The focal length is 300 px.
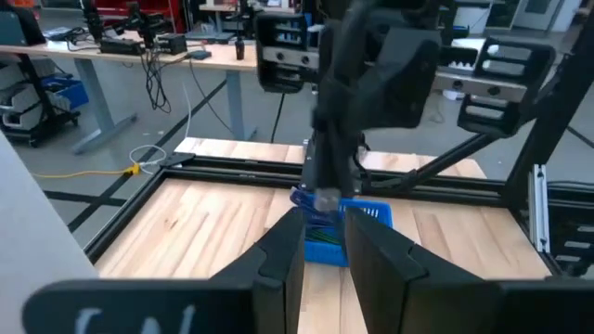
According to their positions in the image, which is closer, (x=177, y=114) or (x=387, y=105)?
(x=387, y=105)

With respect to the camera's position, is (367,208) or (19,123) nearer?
(367,208)

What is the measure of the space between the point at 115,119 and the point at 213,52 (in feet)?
5.210

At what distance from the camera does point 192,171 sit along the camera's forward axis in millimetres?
663

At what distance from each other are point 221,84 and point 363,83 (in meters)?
3.508

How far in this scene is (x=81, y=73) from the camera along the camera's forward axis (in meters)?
2.341

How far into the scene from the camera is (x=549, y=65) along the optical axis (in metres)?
0.165

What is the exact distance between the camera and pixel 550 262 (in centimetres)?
49.3

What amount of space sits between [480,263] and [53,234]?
0.554 metres

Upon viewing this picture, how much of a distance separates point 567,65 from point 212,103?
9.727 ft

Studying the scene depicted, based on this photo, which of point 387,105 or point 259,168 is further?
point 259,168

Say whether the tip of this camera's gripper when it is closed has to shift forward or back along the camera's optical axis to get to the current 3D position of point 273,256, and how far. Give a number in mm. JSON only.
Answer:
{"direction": "back", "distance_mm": 41}

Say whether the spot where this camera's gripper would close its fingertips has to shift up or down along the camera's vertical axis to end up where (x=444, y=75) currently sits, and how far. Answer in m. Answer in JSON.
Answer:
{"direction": "up", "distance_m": 0.077}

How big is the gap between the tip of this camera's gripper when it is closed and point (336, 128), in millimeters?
55

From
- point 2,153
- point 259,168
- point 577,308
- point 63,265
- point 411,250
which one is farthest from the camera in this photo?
point 259,168

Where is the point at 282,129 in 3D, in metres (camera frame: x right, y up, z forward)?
(-0.149, 0.357, 2.669)

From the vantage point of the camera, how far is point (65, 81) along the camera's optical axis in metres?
2.888

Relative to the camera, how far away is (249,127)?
2652mm

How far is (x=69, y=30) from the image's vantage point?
2076mm

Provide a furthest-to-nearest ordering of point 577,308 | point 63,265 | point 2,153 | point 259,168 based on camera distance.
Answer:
point 259,168
point 63,265
point 2,153
point 577,308

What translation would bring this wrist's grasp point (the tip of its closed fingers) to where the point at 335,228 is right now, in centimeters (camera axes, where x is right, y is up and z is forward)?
(4.7, -7.5, 36.9)

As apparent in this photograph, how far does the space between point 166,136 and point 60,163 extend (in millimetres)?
781

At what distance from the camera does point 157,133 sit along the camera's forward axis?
8.804ft

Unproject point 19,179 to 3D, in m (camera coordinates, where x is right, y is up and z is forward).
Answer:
(-0.146, -0.005, 0.155)

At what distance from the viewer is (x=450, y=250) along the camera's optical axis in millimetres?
512

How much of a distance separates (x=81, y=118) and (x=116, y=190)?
141.5 centimetres

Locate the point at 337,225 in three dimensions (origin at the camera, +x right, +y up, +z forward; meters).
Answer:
(0.061, -0.090, 0.481)
